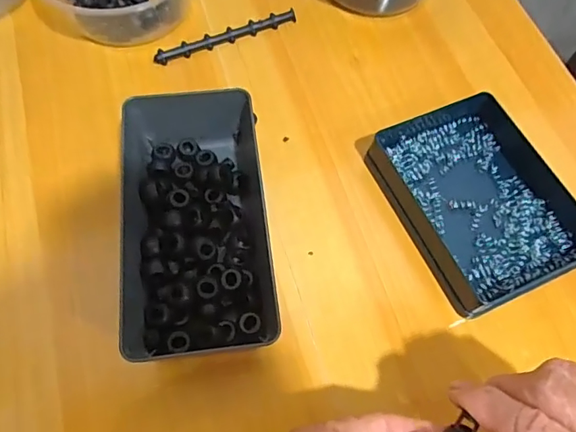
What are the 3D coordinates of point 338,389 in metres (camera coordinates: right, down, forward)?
(0.032, 0.111, 0.303)

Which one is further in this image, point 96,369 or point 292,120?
point 292,120

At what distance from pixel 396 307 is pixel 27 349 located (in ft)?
0.809

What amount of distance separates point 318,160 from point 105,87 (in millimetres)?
192

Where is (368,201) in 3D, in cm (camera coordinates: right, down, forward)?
(6.2, -1.1, 36.4)

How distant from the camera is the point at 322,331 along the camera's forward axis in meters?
0.321

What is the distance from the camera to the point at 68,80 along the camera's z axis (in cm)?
40.0

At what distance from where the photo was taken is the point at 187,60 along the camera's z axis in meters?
0.416

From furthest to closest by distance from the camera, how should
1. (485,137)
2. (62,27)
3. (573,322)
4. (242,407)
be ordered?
(62,27) > (485,137) > (573,322) > (242,407)

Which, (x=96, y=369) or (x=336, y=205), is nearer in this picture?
(x=96, y=369)

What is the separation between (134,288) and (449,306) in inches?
8.32

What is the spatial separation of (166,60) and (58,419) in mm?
289

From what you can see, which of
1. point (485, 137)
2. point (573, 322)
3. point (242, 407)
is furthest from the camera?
point (485, 137)

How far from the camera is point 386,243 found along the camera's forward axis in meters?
0.348

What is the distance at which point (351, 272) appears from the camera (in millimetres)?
339

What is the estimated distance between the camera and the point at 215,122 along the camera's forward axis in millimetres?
367

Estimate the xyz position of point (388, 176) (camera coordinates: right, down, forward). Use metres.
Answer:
(0.075, -0.030, 0.355)

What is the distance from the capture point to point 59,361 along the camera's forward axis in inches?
11.98

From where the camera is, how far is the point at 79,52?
41.4cm

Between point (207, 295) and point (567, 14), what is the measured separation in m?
0.946

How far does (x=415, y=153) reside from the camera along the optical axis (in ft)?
1.229

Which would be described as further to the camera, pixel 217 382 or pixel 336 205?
pixel 336 205

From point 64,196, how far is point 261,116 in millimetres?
165
